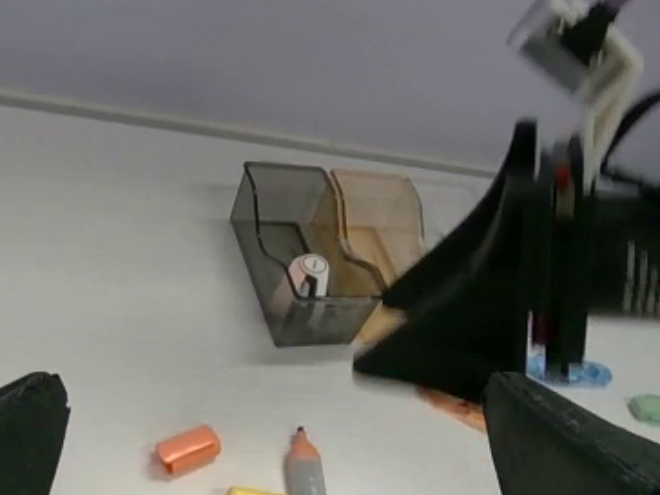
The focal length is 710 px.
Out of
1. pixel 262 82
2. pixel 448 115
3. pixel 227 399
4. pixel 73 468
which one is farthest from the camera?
pixel 448 115

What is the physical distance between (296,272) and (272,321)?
52mm

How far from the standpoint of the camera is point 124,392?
48.1 centimetres

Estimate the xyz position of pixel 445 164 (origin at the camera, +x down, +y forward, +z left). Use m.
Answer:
(-0.101, 0.892, -0.141)

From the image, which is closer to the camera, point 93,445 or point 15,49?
point 93,445

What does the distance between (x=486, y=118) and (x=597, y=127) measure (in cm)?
60.3

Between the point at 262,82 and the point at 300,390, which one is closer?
the point at 300,390

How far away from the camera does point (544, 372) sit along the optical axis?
0.302 metres

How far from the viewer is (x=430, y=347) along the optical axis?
30.2cm

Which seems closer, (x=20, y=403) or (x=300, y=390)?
(x=20, y=403)

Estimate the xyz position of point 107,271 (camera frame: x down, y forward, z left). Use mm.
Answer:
(19, 557, 176)

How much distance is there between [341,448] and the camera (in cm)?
51.2

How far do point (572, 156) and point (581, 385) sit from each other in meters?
0.436

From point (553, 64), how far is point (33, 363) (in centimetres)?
37.7

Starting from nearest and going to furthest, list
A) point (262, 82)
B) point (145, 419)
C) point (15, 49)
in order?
1. point (145, 419)
2. point (15, 49)
3. point (262, 82)

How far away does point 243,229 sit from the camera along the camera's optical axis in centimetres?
62.5

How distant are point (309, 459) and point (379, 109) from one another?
0.462 m

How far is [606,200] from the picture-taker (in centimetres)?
28.8

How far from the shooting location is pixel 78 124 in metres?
0.675

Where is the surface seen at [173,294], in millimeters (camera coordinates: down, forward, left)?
(38, 562, 126)

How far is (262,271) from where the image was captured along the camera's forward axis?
1.920ft

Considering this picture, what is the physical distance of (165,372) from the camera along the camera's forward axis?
0.506 metres

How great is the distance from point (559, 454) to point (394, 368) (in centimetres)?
20.6
